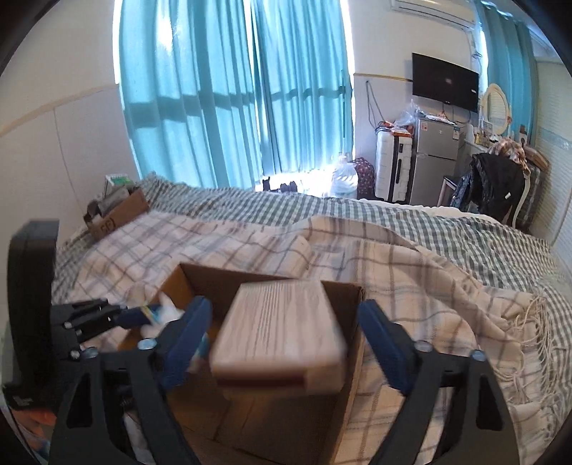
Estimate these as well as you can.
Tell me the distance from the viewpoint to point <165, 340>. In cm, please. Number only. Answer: 7.2
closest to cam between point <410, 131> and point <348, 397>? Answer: point <348, 397>
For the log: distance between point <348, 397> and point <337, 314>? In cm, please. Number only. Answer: 10.7
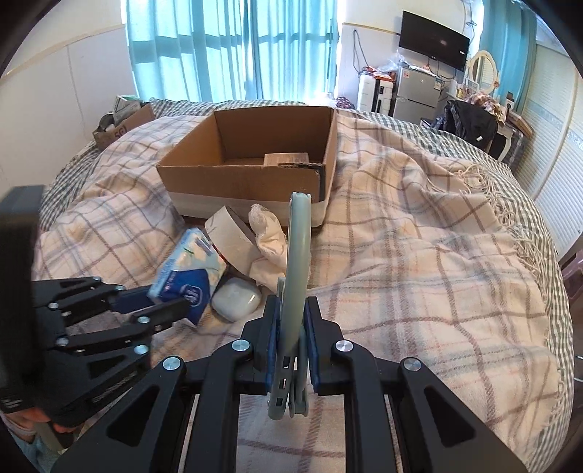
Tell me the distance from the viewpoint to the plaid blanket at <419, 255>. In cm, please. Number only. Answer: 19.8
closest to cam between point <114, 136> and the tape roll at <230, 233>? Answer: tape roll at <230, 233>
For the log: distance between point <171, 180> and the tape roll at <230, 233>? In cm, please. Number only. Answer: 12.3
